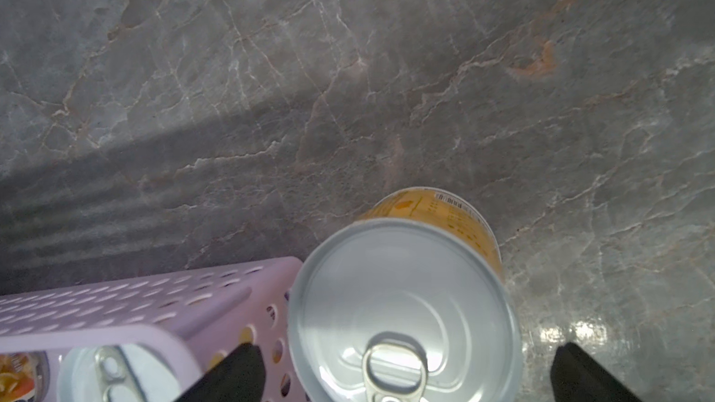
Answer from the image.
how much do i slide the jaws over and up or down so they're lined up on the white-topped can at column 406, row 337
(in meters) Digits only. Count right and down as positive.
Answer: (0.001, -0.006)
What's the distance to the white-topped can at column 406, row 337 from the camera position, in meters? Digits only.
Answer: 0.097
